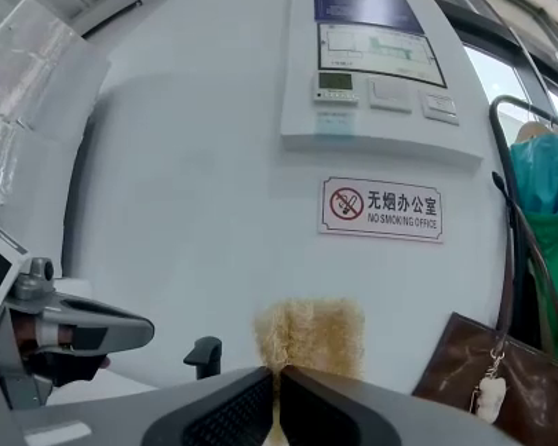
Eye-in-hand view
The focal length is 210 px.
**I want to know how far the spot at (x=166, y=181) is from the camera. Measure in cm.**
Approx. 45.4 cm

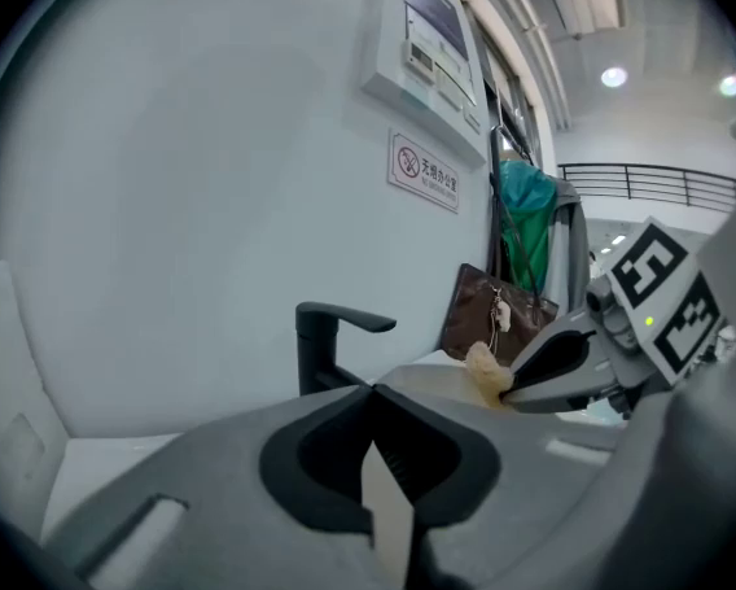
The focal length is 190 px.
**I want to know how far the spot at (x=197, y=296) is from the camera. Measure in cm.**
Approx. 18.8 cm

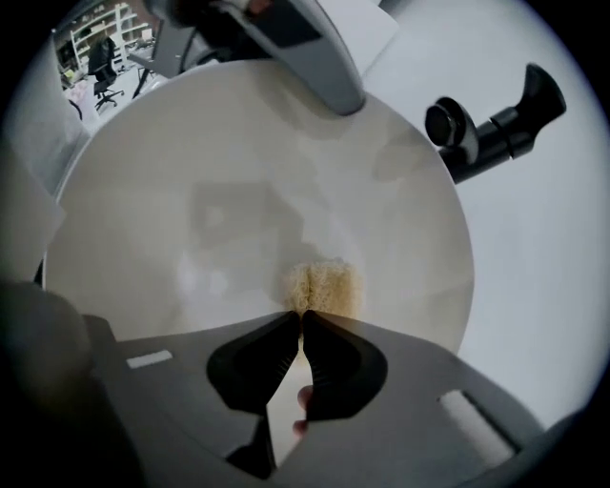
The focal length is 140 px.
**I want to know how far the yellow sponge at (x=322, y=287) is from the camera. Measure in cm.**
Approx. 11.7 cm

